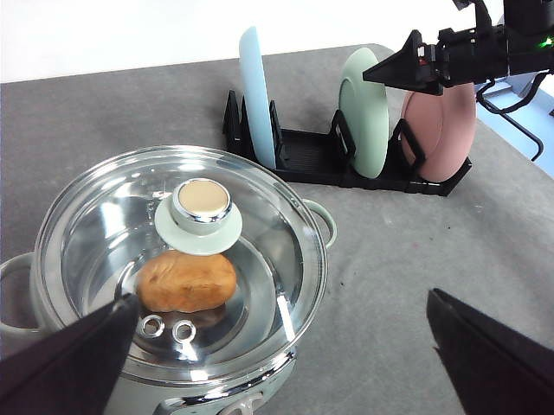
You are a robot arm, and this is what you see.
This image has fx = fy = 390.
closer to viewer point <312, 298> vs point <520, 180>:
Point <312, 298>
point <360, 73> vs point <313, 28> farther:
Point <313, 28>
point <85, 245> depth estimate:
36 centimeters
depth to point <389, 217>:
65 centimeters
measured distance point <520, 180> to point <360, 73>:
49 centimeters
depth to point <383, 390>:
45 centimeters
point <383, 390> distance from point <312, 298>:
19 centimeters
